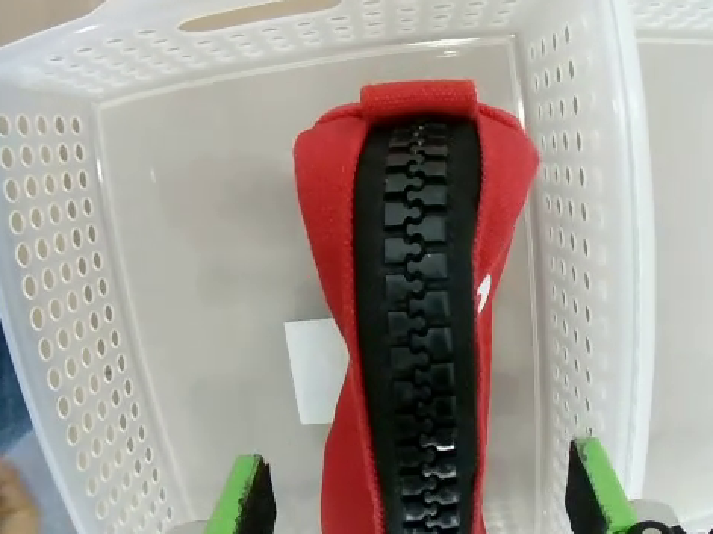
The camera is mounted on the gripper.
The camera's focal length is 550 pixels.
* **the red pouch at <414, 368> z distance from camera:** 12.0 cm
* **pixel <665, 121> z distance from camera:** 20.6 cm
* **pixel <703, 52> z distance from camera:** 19.9 cm
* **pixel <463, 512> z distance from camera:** 12.8 cm
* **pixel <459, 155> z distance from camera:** 12.5 cm
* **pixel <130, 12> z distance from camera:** 14.3 cm
